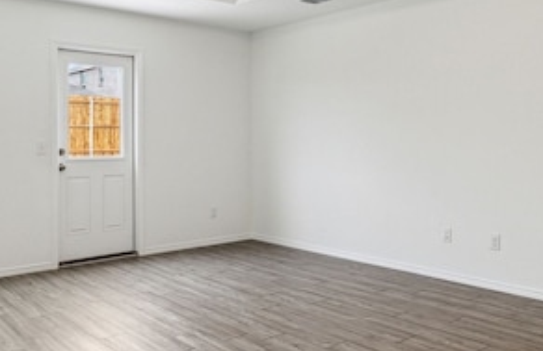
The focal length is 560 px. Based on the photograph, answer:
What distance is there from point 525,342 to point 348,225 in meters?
2.54

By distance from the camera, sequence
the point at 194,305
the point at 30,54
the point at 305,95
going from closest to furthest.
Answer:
the point at 194,305, the point at 30,54, the point at 305,95

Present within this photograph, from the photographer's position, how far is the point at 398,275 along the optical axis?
204 inches

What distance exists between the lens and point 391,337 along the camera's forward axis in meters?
3.63

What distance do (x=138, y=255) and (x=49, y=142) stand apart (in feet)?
5.13

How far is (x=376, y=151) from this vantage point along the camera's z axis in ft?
18.2

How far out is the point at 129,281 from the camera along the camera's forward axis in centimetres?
507

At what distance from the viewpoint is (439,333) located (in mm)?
3688

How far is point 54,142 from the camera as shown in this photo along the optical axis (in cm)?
544

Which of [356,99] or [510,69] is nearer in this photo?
[510,69]

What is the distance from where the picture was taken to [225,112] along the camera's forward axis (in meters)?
6.78

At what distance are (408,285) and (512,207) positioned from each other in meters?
1.08

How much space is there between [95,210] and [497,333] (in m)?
4.02

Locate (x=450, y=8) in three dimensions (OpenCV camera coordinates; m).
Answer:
(1.58, -1.48, 4.84)

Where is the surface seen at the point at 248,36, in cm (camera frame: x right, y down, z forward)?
(-29, -176, 693)

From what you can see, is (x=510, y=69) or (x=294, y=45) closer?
(x=510, y=69)

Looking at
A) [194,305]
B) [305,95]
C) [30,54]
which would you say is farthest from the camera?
[305,95]

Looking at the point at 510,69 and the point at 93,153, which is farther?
the point at 93,153

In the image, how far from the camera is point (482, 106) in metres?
4.69

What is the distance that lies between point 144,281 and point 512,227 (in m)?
3.17

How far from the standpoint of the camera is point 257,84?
6889 millimetres

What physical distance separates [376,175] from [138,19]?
9.93 feet

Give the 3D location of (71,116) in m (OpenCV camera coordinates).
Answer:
(-2.06, -0.62, 5.71)
